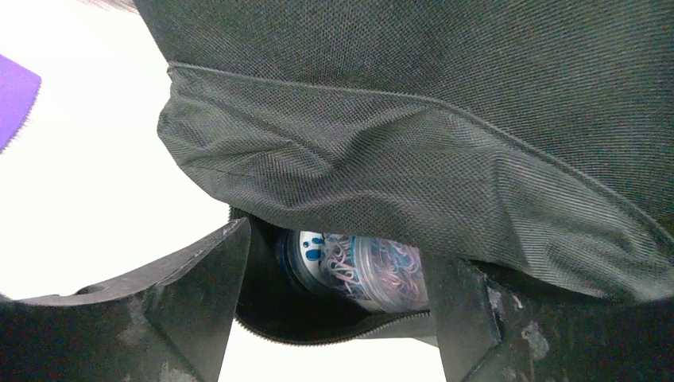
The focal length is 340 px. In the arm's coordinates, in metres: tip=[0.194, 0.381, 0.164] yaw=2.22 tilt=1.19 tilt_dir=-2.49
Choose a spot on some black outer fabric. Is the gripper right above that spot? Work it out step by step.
Black outer fabric: at (447, 126)
Going straight down, the gripper lands at: (331, 231)
Gap right in the picture ≈ 0.037 m
Gap up in the picture ≈ 0.022 m
Picture right, in the arm's axes = (cos(yaw), sin(yaw)) = (cos(2.22), sin(2.22)) = (-0.605, 0.797)
Picture up, in the arm's axes = (-sin(yaw), cos(yaw)) = (-0.797, -0.605)
Move = gap right * picture right + gap up * picture up = 0.037 * (-0.605, 0.797) + 0.022 * (-0.797, -0.605) = (-0.040, 0.016) m
Goal = tip + move = (0.194, 0.381) + (-0.040, 0.016) = (0.154, 0.397) m
Distance to move = sqrt((-0.040)^2 + 0.016^2) = 0.043 m
Lined up (within 0.02 m)? 0.043 >= 0.02, so no
